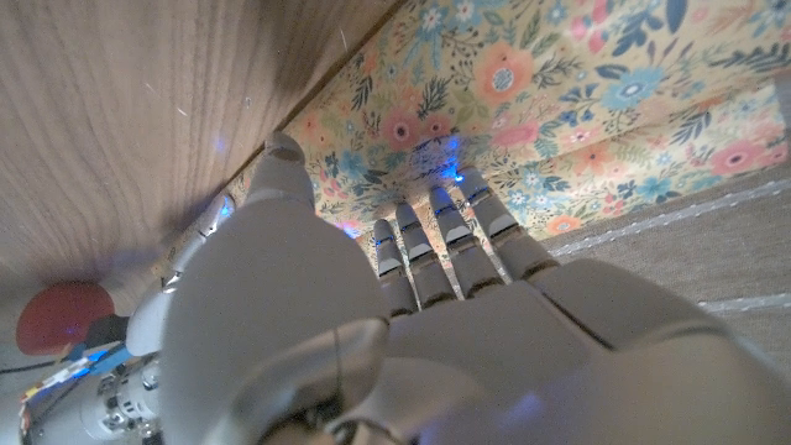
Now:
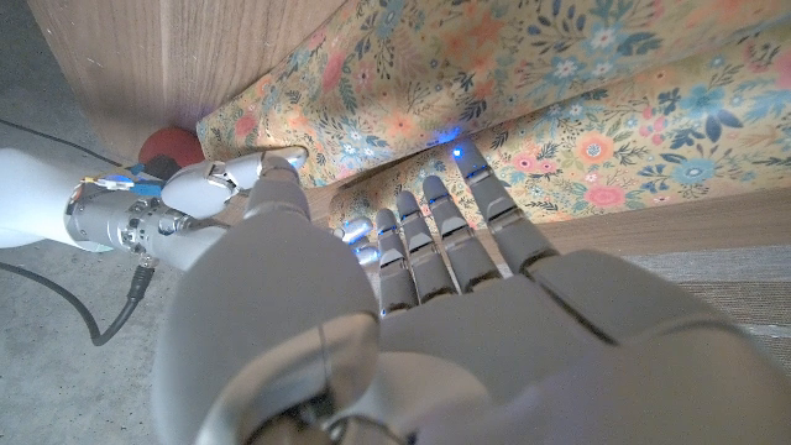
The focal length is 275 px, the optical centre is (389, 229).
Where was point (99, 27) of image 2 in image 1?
out of view
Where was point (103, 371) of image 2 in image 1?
out of view
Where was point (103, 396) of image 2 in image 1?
out of view
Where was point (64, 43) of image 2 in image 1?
out of view
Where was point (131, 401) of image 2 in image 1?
out of view
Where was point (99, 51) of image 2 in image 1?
out of view
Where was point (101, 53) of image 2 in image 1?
out of view
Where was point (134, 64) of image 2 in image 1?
out of view
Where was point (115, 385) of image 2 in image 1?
out of view
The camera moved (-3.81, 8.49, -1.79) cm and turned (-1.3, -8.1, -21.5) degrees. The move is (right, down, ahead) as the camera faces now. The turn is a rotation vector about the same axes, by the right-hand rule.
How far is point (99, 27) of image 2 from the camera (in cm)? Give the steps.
Match in image 1: out of view, so can't triangulate
Depth by eye: about 27.6 cm
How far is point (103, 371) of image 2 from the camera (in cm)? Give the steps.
Match in image 1: out of view, so can't triangulate
Depth by eye: about 67.8 cm
